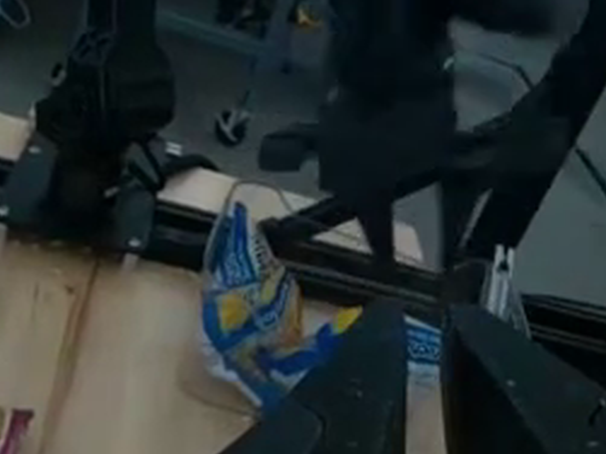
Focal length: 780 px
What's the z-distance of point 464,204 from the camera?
Approximately 45.4 centimeters.
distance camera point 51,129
Approximately 64.0 centimeters.
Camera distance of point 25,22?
Approximately 315.0 centimeters.
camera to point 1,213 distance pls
Approximately 65.8 centimeters.
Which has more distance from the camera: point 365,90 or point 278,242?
Point 278,242.
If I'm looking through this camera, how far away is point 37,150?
Approximately 71.7 centimeters.
